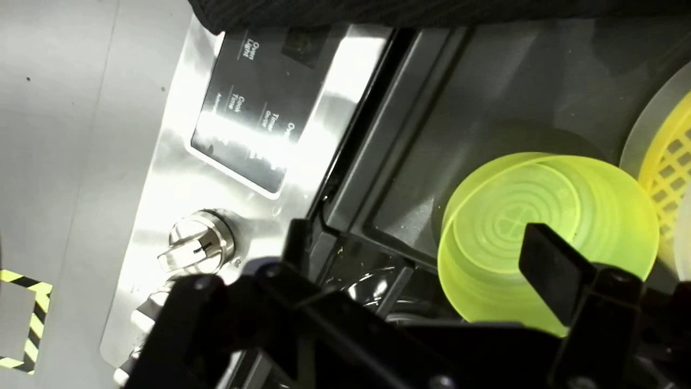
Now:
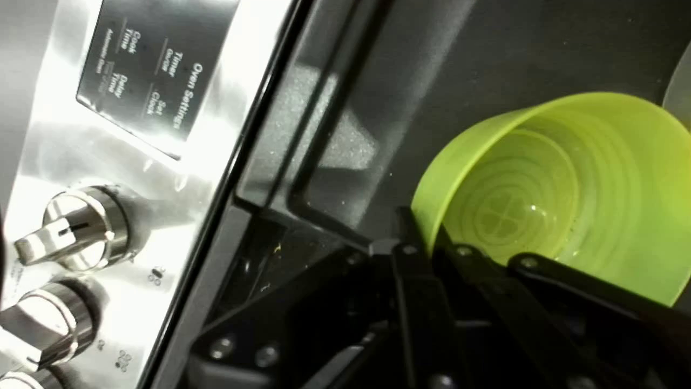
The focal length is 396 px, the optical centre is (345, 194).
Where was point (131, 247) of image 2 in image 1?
[237, 255]
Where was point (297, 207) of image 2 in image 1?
[369, 231]
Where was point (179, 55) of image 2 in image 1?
[276, 116]
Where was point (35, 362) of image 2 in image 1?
hidden
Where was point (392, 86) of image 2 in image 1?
[443, 146]
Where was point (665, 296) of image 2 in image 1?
hidden
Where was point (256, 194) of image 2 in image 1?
[340, 223]
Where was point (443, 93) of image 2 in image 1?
[481, 151]
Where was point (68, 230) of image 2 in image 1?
[200, 249]
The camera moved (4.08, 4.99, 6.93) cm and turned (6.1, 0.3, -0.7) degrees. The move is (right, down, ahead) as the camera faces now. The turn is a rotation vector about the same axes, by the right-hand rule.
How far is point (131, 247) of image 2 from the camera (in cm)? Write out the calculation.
Same point in image 1: (237, 255)
Lens distortion: small
With the camera's turn undone = (237, 255) rotated by (-6.1, -0.3, 0.7) degrees = (231, 298)
Disparity in x = 231 - 131 = 100 px
Pixels from centre = 231 - 345 = -114 px
Depth = (focal length * move right - pixels from centre * move ahead) / disparity = (396 * 4.08 - (-114) * 6.93) / 100 = (1615.68 - (-790.02)) / 100 = 2405.7 / 100 = 24.1 cm
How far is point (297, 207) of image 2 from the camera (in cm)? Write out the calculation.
Same point in image 1: (369, 231)
Lens distortion: small
With the camera's turn undone = (369, 231) rotated by (-6.1, -0.3, 0.7) degrees = (367, 274)
Disparity in x = 367 - 297 = 70 px
Pixels from centre = 367 - 345 = 22 px
Depth = (focal length * move right - pixels from centre * move ahead) / disparity = (396 * 4.08 - 22 * 6.93) / 70 = (1615.68 - 152.46) / 70 = 1463.22 / 70 = 20.9 cm
